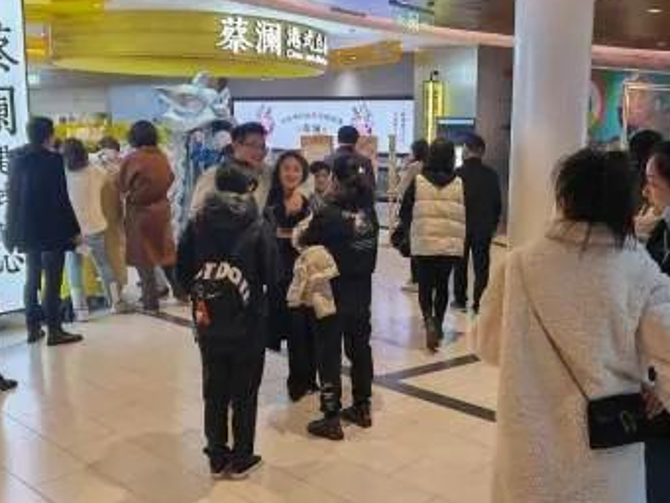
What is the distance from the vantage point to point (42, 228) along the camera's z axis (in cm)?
524

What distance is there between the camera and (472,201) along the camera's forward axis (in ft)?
19.0

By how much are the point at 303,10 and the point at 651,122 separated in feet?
22.1

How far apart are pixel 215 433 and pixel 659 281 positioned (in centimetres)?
229

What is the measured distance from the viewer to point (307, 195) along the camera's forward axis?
436 centimetres

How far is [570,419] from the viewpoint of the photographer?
1.76 meters

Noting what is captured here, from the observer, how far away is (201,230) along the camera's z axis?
323 cm

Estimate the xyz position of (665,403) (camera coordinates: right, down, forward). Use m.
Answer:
(0.78, 0.36, 1.69)

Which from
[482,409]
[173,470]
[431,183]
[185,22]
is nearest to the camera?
[173,470]

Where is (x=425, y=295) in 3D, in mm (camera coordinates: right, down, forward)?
(670, 321, 5410)

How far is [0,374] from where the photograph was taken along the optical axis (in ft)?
16.2

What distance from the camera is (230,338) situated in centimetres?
323

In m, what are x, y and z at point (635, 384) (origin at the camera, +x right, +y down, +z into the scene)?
(0.73, 0.32, 1.75)

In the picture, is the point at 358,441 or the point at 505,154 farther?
the point at 505,154

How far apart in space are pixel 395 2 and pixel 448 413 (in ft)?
15.5

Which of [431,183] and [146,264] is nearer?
[431,183]

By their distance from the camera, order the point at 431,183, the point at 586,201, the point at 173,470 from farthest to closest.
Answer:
the point at 431,183 > the point at 173,470 > the point at 586,201

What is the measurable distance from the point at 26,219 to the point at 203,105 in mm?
2919

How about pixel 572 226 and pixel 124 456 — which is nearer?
pixel 572 226

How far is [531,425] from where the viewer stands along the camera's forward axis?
1799 mm

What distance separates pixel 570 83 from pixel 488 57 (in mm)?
6117

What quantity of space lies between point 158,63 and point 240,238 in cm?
792

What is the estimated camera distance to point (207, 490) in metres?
3.36
